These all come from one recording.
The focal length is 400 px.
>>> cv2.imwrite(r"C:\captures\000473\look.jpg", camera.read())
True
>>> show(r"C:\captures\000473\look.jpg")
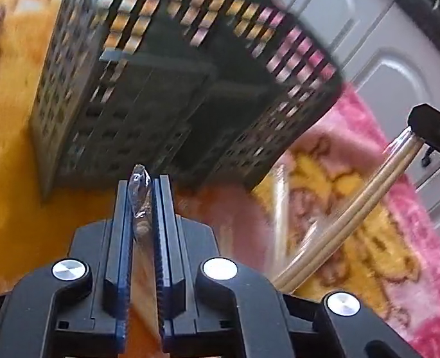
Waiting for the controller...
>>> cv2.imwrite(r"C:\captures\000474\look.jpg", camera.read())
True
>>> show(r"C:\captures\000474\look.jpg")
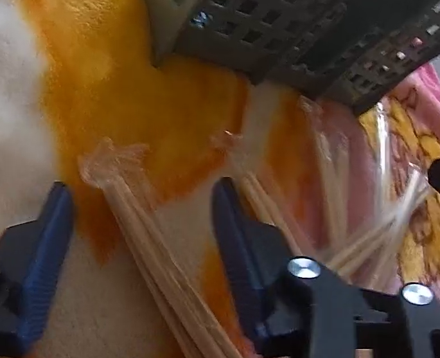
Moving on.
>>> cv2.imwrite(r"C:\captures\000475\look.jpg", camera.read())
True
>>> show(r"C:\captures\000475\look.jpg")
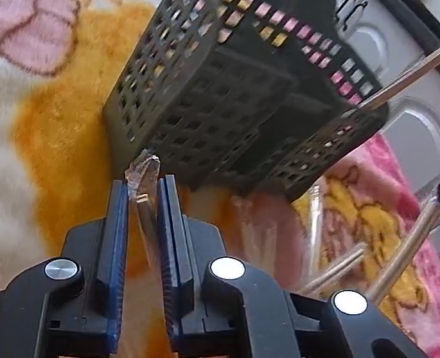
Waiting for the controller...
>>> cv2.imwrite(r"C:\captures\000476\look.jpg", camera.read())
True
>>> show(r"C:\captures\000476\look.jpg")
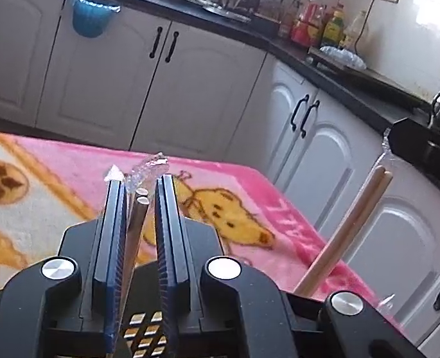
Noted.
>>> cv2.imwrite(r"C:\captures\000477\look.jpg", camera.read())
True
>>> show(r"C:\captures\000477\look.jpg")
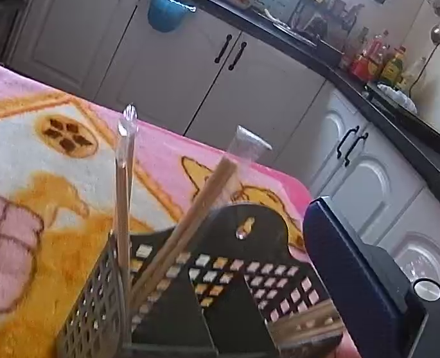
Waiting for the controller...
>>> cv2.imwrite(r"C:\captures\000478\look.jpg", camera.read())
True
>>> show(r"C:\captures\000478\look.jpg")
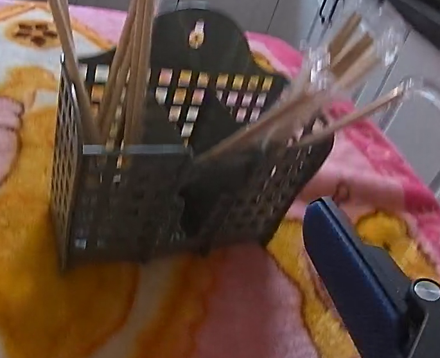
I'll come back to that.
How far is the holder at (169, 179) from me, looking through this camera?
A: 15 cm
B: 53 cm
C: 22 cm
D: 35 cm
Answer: C
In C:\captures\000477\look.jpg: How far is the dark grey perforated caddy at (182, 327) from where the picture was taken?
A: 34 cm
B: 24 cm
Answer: B
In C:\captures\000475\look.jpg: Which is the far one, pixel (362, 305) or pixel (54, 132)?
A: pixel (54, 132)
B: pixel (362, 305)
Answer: A
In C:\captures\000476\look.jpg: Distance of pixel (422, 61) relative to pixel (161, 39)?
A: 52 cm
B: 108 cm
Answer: B
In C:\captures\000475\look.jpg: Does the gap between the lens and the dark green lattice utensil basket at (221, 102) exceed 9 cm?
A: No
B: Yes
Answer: B
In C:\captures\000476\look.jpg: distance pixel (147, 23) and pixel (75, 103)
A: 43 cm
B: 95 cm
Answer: A
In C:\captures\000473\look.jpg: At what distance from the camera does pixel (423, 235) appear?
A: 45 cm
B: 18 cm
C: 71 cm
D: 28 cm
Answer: A
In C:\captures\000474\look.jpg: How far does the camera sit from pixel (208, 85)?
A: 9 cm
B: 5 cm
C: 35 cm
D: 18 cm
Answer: D
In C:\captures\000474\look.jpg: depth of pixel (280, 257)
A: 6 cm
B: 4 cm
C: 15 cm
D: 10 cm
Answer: D
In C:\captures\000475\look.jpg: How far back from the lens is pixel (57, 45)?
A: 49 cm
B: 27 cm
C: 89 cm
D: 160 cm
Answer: B
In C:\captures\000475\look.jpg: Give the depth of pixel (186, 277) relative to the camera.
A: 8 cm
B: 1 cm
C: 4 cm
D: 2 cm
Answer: A
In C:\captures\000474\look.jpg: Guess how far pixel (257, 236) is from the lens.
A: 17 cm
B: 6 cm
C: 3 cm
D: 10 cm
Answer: D
